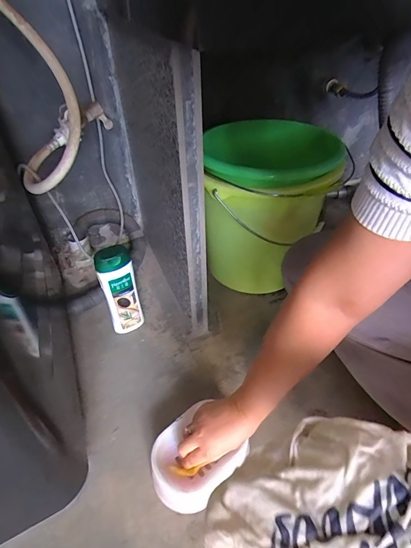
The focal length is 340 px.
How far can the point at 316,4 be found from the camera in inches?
31.87

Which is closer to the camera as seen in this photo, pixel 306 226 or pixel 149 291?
pixel 306 226

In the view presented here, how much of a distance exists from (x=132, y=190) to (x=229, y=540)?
2.671 feet

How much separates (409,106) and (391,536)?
279mm

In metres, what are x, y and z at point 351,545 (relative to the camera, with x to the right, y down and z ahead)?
(0.088, 0.163, 0.207)

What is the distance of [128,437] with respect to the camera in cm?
60.5

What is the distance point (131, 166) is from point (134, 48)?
30.1cm

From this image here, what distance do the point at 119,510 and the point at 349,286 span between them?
1.558 ft

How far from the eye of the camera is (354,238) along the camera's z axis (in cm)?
31.7

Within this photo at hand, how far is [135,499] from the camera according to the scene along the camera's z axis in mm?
532

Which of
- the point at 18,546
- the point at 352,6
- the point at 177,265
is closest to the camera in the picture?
the point at 18,546

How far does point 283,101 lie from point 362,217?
2.335 feet

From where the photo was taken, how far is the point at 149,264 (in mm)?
937

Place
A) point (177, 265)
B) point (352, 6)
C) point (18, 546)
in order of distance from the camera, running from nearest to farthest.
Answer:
point (18, 546) < point (177, 265) < point (352, 6)

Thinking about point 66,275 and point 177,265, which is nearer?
point 177,265

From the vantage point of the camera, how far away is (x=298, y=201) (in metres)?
0.65

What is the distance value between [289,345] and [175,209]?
309mm

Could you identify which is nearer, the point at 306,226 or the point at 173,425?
the point at 173,425

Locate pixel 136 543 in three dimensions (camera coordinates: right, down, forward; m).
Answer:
(-0.099, 0.385, 0.492)

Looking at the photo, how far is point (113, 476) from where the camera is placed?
1.828 feet

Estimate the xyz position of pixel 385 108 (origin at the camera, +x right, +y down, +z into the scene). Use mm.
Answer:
(373, -344, 716)

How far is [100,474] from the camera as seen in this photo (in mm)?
559

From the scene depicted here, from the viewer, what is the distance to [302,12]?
79.8 cm
